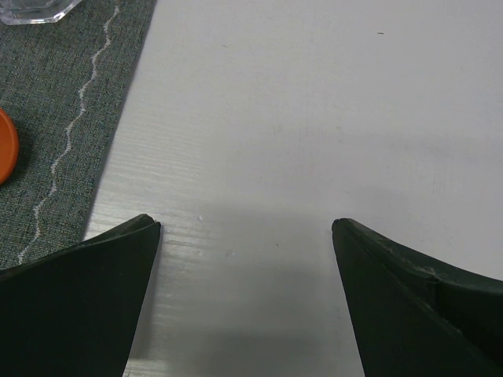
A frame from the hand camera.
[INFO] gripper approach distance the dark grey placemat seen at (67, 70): 7.6 centimeters
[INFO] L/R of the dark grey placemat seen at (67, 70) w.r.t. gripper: left
